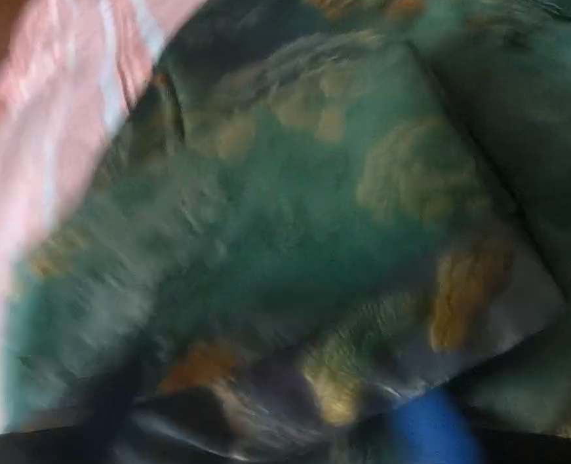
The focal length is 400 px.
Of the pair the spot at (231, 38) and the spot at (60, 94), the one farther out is the spot at (60, 94).
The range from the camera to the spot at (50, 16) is 107 cm.
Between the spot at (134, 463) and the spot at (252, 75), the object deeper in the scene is the spot at (252, 75).
